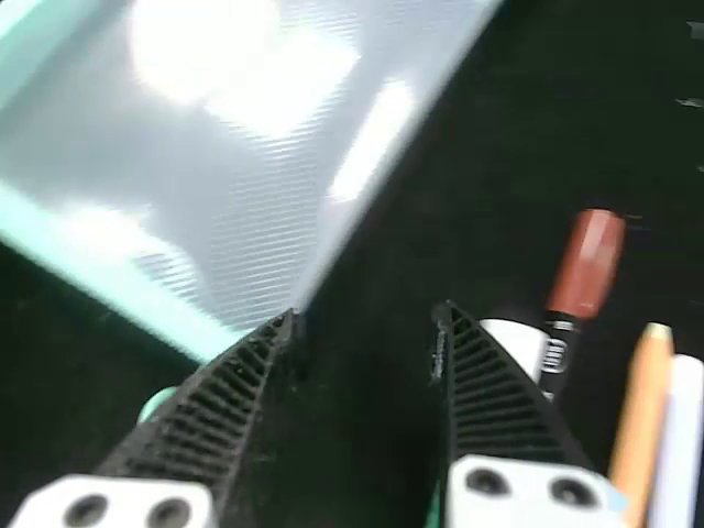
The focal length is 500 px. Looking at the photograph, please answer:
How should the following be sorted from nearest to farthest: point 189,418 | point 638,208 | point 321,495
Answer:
point 189,418 → point 321,495 → point 638,208

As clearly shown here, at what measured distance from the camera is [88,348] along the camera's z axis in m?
0.15

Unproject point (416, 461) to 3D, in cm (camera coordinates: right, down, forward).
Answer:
(2.3, 6.6, 16.3)

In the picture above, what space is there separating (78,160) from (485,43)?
0.16 m

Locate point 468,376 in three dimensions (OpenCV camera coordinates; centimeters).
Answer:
(2.5, 2.5, 10.3)

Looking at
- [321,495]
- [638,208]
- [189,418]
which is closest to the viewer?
[189,418]

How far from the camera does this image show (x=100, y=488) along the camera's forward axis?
74 millimetres

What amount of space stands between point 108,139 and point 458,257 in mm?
126

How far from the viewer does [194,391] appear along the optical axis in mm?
98

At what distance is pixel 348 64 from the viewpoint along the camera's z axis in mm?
186

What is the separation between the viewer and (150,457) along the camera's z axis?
0.274ft

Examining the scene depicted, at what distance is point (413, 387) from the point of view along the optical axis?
0.17 meters

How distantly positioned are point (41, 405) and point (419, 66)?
17.1cm

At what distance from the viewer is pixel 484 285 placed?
179 mm

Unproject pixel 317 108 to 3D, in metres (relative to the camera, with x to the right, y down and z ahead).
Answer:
(-0.010, -0.054, 0.180)

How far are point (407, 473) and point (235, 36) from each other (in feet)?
0.53

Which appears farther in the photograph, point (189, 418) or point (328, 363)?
point (328, 363)

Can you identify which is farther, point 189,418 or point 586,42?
point 586,42

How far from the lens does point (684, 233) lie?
198mm

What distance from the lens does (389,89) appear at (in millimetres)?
187

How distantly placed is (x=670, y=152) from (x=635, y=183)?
2.3 centimetres

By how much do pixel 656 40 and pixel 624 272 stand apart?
0.347 feet
